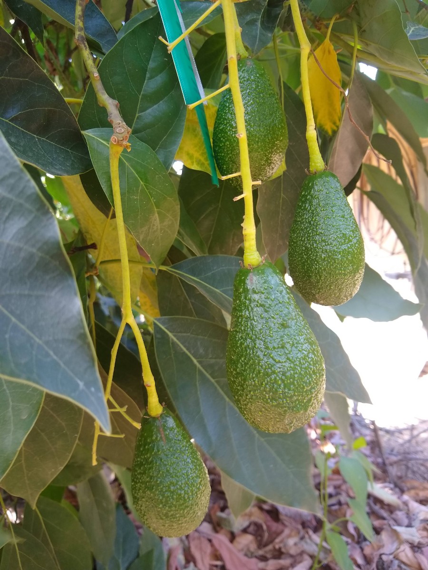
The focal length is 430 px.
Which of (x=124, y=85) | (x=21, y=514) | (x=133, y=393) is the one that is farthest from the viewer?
(x=21, y=514)

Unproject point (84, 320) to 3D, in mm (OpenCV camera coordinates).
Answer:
(-64, 18, 215)

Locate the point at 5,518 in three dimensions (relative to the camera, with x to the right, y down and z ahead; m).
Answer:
(-0.35, 0.39, 0.73)

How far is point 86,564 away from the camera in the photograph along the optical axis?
777 mm

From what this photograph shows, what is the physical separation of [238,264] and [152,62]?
0.26 meters

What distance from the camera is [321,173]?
18.2 inches

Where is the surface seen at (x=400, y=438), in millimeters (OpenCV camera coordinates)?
(896, 738, 2090)

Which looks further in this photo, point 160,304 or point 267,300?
point 160,304

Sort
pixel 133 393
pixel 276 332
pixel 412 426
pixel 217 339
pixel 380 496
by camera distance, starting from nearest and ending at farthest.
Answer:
pixel 276 332, pixel 217 339, pixel 133 393, pixel 380 496, pixel 412 426

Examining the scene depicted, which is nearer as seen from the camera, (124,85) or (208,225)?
(124,85)

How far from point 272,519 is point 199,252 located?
4.37ft

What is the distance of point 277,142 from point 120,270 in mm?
326

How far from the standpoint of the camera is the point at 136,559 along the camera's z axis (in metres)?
1.03

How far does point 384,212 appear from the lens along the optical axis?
913mm

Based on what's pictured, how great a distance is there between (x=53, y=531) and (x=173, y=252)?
21.8 inches

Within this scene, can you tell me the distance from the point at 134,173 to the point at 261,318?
0.20 metres

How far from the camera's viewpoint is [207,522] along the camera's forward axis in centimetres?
155

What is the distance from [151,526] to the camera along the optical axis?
460mm

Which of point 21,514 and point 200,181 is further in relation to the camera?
point 21,514

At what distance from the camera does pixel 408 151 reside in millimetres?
1092

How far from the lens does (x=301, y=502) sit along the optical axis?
0.54 metres

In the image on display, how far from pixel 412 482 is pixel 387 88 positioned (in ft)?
5.08

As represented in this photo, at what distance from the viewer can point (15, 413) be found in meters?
0.41
